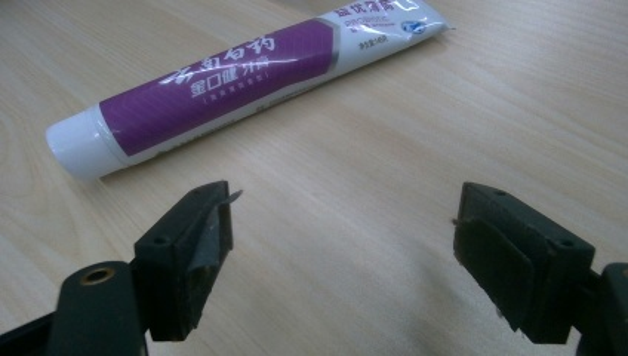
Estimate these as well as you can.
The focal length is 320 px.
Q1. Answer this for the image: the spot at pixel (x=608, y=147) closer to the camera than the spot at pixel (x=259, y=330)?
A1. no

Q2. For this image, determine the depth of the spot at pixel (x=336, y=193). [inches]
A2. approximately 5.4 in

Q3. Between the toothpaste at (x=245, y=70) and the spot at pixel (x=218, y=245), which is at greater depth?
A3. the toothpaste at (x=245, y=70)

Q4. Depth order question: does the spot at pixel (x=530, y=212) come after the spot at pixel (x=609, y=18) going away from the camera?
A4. no

